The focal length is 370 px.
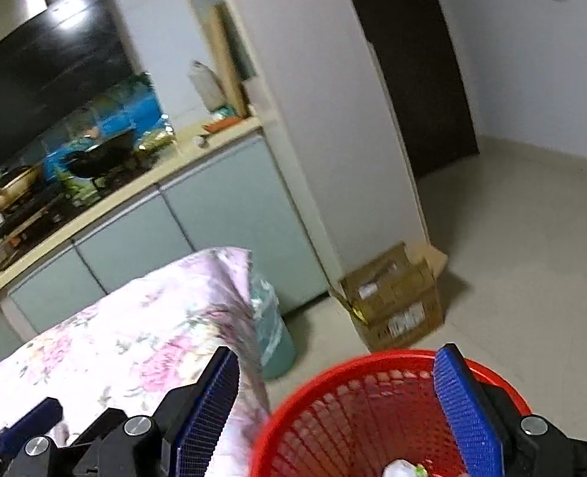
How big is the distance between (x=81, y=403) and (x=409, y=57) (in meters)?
2.119

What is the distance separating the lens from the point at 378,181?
3.498 feet

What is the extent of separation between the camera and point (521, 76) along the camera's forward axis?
156.8 centimetres

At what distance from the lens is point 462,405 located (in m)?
0.085

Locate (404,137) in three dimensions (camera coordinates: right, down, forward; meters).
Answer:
(0.624, -0.586, 2.020)

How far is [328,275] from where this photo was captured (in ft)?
4.598

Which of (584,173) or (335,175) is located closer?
(335,175)

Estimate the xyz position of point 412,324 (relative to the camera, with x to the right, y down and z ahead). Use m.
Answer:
(0.361, 0.261, 1.077)

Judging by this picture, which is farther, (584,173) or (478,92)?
(478,92)

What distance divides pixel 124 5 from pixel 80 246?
1.091 m

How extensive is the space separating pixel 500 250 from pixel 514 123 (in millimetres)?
988

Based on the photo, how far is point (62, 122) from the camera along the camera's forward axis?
55.74 inches

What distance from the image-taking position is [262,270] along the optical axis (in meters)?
1.351

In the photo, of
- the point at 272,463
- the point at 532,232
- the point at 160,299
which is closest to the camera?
the point at 272,463

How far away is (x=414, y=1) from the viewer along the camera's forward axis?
1731mm

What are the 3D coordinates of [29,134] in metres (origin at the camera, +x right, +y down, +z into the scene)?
(-1.176, -0.471, 1.290)

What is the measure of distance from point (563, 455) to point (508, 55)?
2.122 m

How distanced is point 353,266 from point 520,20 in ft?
4.944

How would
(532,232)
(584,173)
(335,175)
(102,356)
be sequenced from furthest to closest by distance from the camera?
1. (584,173)
2. (532,232)
3. (335,175)
4. (102,356)

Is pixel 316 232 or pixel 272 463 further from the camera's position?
pixel 316 232

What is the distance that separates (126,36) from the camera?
1.377m

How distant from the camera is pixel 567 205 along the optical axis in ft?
4.377

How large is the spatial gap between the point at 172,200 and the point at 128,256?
0.246 metres
